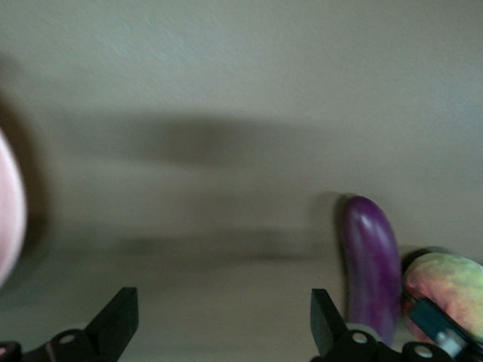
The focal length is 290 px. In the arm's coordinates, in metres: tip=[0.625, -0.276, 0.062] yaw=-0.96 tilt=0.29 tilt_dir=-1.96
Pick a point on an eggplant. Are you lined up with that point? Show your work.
Eggplant: pixel (373, 260)
Spot straight below the gripper: (216, 237)
Error right in the image: about 0.114 m
Error up in the image: about -0.014 m
Image right, in the arm's axes = (cos(yaw), sin(yaw)) = (cos(-0.96), sin(-0.96)) = (0.574, -0.819)
Image up, in the arm's axes = (-sin(yaw), cos(yaw)) = (0.819, 0.574)
Move = error right * image right + error up * image up = 0.114 * (0.574, -0.819) + (-0.014) * (0.819, 0.574) = (0.054, -0.101) m
Target = tip + move = (0.625, -0.276) + (0.054, -0.101) = (0.679, -0.377) m
Length of the move = sqrt(0.054^2 + (-0.101)^2) = 0.115 m
Lined up (within 0.02 m)? 0.115 >= 0.02, so no
